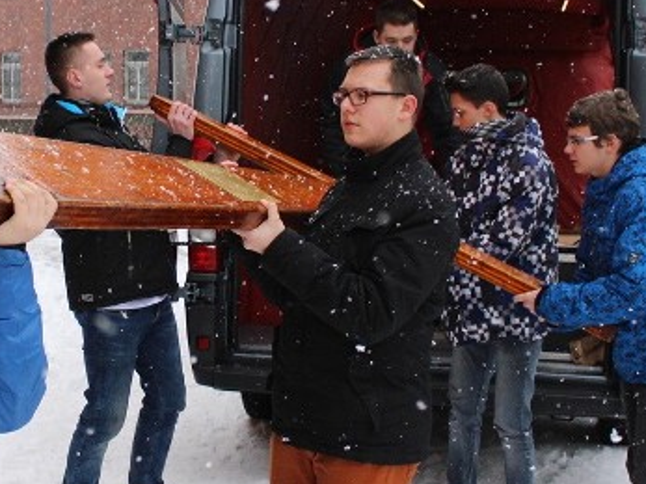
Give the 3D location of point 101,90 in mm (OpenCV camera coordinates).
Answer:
(-839, -576, 4526)

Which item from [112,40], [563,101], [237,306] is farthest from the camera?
[112,40]

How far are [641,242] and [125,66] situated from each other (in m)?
35.5

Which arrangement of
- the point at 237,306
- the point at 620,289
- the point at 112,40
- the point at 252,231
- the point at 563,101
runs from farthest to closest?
the point at 112,40 → the point at 563,101 → the point at 237,306 → the point at 620,289 → the point at 252,231

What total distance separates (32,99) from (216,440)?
3493 centimetres

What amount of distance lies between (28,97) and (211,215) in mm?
38869

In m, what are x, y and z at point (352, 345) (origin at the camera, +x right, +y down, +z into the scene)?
(0.07, 0.26, 3.13)

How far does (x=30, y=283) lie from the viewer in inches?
80.8

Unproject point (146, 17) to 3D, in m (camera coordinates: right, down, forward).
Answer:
(-5.57, -7.10, 37.79)

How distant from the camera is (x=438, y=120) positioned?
5.32 meters

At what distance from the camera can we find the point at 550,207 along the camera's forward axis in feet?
15.9

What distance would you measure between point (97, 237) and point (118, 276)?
165 mm

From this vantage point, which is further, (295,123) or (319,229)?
(295,123)

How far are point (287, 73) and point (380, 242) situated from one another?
386 centimetres

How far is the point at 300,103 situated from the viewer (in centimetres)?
710

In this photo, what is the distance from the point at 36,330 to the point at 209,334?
3.25 metres

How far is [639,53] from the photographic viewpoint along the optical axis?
5221 millimetres

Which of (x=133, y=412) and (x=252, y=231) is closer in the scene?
(x=252, y=231)

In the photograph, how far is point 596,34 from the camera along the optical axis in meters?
9.07

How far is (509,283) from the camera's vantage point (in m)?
3.84

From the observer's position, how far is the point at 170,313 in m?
4.71

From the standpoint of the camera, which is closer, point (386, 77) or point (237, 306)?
point (386, 77)

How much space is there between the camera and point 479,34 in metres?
9.03
